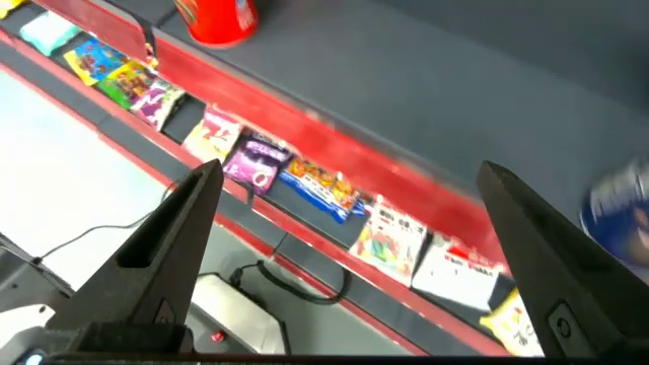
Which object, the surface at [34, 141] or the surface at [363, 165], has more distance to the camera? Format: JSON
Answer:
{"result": "surface at [34, 141]"}
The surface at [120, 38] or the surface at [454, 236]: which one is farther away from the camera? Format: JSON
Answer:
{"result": "surface at [120, 38]"}
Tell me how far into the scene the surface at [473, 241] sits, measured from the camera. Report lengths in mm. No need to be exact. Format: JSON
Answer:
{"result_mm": 252}
